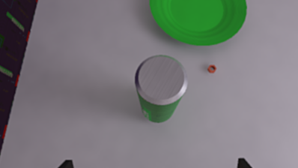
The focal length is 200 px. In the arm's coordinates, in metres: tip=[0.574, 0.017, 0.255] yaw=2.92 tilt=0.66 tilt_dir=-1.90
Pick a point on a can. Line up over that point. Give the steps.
Can: pixel (160, 86)
Going straight down, the gripper lands at: (153, 157)
Gap right in the picture ~ 0.006 m
Gap up in the picture ~ 0.068 m
Picture right, in the arm's axes = (cos(yaw), sin(yaw)) = (cos(2.92), sin(2.92)) = (-0.976, 0.220)
Picture up, in the arm's axes = (-sin(yaw), cos(yaw)) = (-0.220, -0.976)
Move = gap right * picture right + gap up * picture up = 0.006 * (-0.976, 0.220) + 0.068 * (-0.220, -0.976) = (-0.021, -0.065) m
Target = tip + move = (0.574, 0.017) + (-0.021, -0.065) = (0.553, -0.048) m
Distance to move = sqrt((-0.021)**2 + (-0.065)**2) = 0.068 m
Already lined up (within 0.02 m)? 0.068 >= 0.02, so no
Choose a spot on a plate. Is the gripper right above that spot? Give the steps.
Plate: pixel (197, 4)
Going straight down, the gripper lands at: (153, 157)
Gap right in the picture ~ 0.083 m
Gap up in the picture ~ 0.275 m
Picture right, in the arm's axes = (cos(yaw), sin(yaw)) = (cos(2.92), sin(2.92)) = (-0.976, 0.220)
Picture up, in the arm's axes = (-sin(yaw), cos(yaw)) = (-0.220, -0.976)
Move = gap right * picture right + gap up * picture up = 0.083 * (-0.976, 0.220) + 0.275 * (-0.220, -0.976) = (-0.142, -0.250) m
Target = tip + move = (0.574, 0.017) + (-0.142, -0.250) = (0.432, -0.233) m
Distance to move = sqrt((-0.142)**2 + (-0.250)**2) = 0.288 m
Lined up (within 0.02 m)? 0.288 >= 0.02, so no
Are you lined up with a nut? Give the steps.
Nut: pixel (214, 68)
Going straight down, the gripper lands at: (153, 157)
Gap right in the picture ~ 0.104 m
Gap up in the picture ~ 0.143 m
Picture right, in the arm's axes = (cos(yaw), sin(yaw)) = (cos(2.92), sin(2.92)) = (-0.976, 0.220)
Picture up, in the arm's axes = (-sin(yaw), cos(yaw)) = (-0.220, -0.976)
Move = gap right * picture right + gap up * picture up = 0.104 * (-0.976, 0.220) + 0.143 * (-0.220, -0.976) = (-0.133, -0.117) m
Target = tip + move = (0.574, 0.017) + (-0.133, -0.117) = (0.441, -0.100) m
Distance to move = sqrt((-0.133)**2 + (-0.117)**2) = 0.177 m
Lined up (within 0.02 m)? 0.177 >= 0.02, so no
